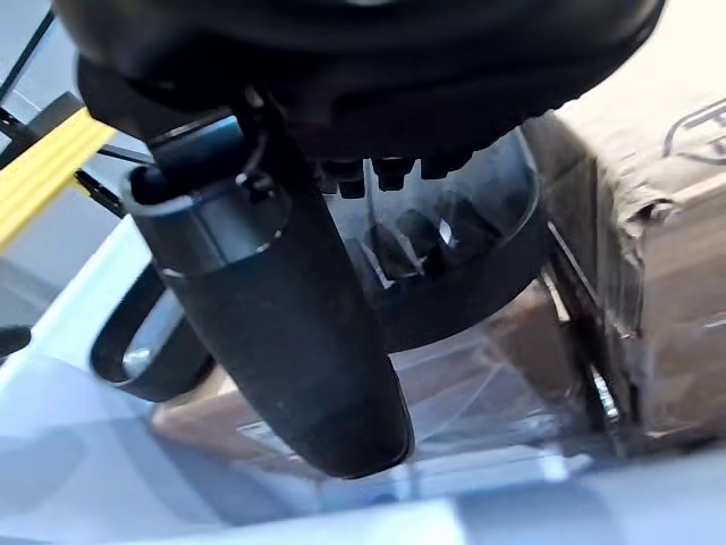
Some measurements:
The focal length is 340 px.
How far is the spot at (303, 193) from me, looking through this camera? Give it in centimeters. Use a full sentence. The camera is separated from the spot at (303, 193) by 6.0 cm.
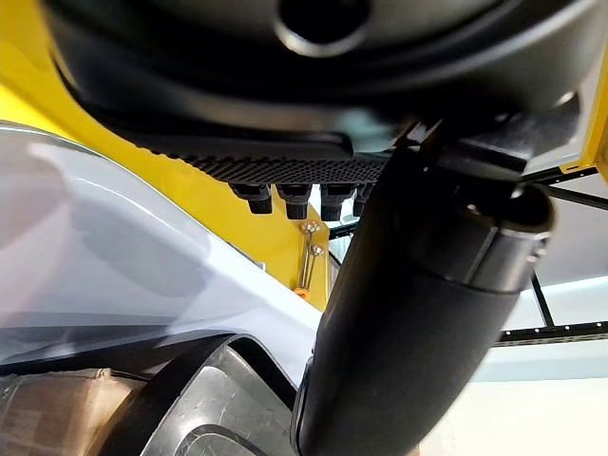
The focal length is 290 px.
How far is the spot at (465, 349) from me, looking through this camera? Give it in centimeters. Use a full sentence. The camera is separated from the spot at (465, 349) by 6.1 cm.
